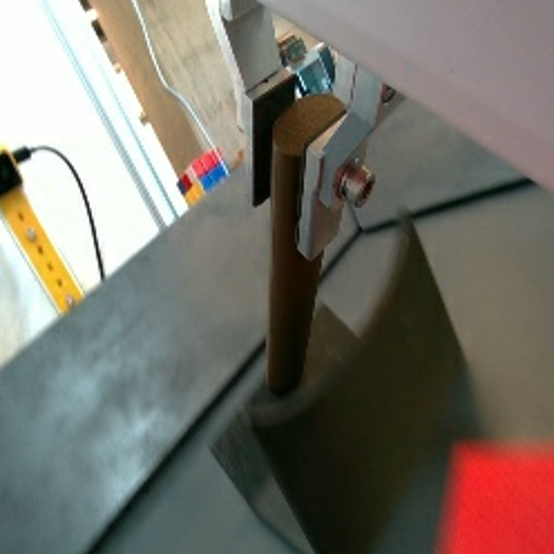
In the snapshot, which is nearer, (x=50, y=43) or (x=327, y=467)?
(x=327, y=467)

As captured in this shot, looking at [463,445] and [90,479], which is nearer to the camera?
[463,445]

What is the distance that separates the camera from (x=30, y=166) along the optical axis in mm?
482

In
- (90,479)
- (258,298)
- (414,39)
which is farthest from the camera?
(258,298)

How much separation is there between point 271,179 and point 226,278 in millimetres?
306

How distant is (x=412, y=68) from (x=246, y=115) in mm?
72

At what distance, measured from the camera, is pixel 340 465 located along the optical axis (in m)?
0.15

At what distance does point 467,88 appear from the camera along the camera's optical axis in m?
0.06

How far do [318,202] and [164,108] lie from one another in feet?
10.57

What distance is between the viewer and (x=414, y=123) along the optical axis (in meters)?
0.41

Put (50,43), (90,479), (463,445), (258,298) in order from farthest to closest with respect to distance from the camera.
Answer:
(50,43) > (258,298) > (90,479) > (463,445)

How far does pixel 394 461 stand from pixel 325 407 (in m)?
0.05

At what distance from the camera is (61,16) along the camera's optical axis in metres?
0.50

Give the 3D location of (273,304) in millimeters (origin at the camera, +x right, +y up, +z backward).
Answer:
(-2, -11, -181)

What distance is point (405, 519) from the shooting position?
0.15 metres

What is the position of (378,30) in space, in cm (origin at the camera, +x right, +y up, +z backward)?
(2.0, 3.7, -7.0)

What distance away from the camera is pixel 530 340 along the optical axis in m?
0.18

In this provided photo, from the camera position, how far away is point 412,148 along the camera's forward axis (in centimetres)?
41.1

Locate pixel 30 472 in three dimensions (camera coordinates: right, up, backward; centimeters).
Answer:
(-23.1, -13.7, -31.6)

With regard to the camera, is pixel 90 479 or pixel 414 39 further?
pixel 90 479

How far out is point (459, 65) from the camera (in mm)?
62

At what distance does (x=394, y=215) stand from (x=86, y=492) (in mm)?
390
